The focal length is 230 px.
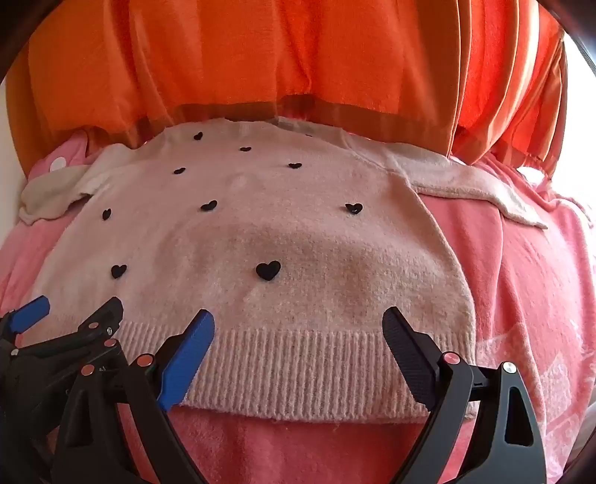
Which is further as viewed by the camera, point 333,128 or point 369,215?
point 333,128

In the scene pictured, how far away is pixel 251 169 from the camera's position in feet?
1.103

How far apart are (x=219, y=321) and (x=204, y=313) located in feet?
0.203

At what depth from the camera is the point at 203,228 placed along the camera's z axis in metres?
0.233

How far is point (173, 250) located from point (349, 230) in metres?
0.185

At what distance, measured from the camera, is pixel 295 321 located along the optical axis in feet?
0.542

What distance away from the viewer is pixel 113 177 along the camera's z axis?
314 millimetres

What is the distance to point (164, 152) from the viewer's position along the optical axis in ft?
1.278

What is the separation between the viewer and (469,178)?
379 mm

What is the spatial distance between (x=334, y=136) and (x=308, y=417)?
1.696ft

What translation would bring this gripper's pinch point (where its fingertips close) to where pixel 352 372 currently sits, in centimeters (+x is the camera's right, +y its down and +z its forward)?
(3.5, 4.8, 0.9)

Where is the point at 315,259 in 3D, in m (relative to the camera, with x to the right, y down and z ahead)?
(0.014, 0.010, 0.209)

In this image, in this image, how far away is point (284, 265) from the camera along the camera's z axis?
203mm

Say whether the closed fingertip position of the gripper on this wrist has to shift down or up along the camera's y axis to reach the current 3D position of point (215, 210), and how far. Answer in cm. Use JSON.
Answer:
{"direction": "up", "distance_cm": 8.1}

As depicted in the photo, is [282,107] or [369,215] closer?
[369,215]

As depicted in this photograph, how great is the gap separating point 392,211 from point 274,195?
0.496ft

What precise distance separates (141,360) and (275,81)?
51.4 cm

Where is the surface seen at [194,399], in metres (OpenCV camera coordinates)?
(-0.069, 0.099, 0.115)

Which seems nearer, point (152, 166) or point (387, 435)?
point (387, 435)

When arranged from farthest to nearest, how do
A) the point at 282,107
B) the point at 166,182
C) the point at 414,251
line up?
the point at 282,107, the point at 166,182, the point at 414,251

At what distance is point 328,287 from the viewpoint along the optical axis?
189mm

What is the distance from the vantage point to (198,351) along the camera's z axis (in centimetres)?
8.9

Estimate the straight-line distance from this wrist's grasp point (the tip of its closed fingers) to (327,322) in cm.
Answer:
4.6

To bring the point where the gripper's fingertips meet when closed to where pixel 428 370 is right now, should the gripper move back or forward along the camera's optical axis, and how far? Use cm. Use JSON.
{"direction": "back", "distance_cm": 6.4}

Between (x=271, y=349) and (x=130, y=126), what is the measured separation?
1.788ft

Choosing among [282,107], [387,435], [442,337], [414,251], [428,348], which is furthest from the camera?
[282,107]

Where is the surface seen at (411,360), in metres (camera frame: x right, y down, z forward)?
(0.046, 0.046, 0.079)
